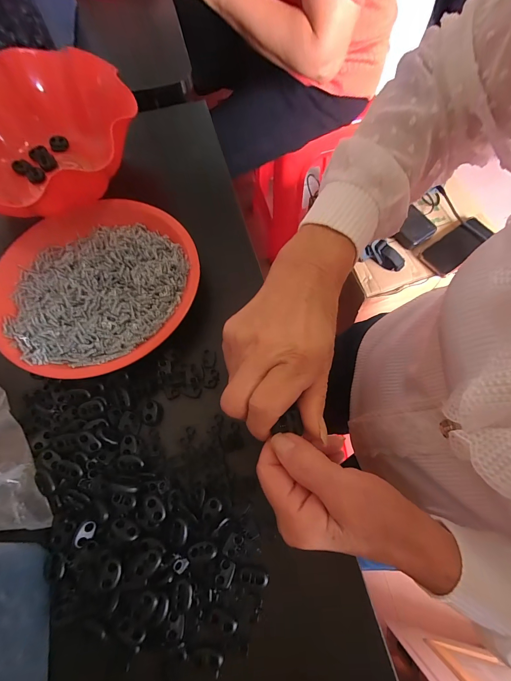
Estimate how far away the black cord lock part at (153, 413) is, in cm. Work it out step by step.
Endpoints: (152, 400), (152, 426)
Physical size: about 2.3 cm
Apparent size = 426 - 400 = 26 px
Focal length: about 310 px
Distance = focal length * physical size / apparent size = 310 * 2.3 / 26 = 27.4 cm
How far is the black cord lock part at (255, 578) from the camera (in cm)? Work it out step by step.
Endpoints: (239, 571), (268, 581)
Physical size: about 2.3 cm
Apparent size = sqrt((268 - 239)^2 + (581 - 571)^2) = 31 px
Distance = focal length * physical size / apparent size = 310 * 2.3 / 31 = 23.0 cm
